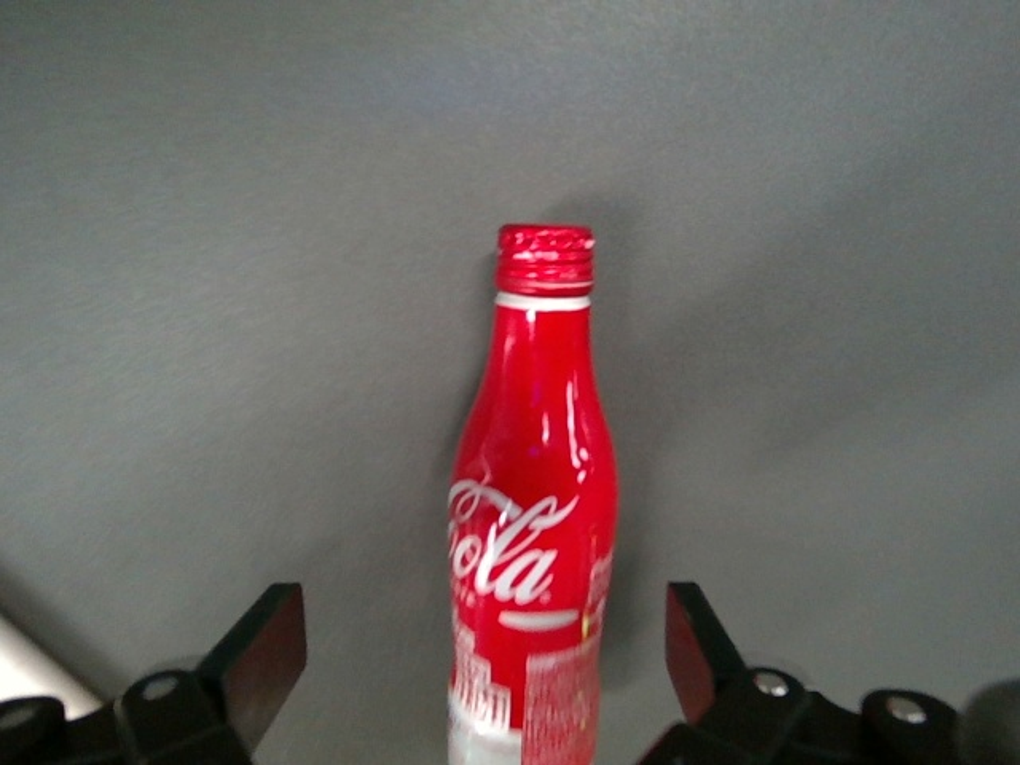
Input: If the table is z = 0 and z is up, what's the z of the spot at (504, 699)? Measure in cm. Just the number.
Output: 4.9
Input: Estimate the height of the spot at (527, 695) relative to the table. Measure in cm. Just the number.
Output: 5.1
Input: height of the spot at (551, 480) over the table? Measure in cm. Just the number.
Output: 4.9
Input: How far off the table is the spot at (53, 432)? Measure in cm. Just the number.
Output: 0.0
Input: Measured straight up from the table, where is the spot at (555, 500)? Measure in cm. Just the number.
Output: 5.0
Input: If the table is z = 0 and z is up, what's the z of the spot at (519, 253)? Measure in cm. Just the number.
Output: 3.4
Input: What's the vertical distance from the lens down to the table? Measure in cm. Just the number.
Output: 20.1
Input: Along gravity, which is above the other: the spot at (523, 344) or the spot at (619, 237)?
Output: spot at (523, 344)
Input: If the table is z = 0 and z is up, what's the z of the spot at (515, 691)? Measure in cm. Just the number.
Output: 5.1
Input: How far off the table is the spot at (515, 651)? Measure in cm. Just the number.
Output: 5.1
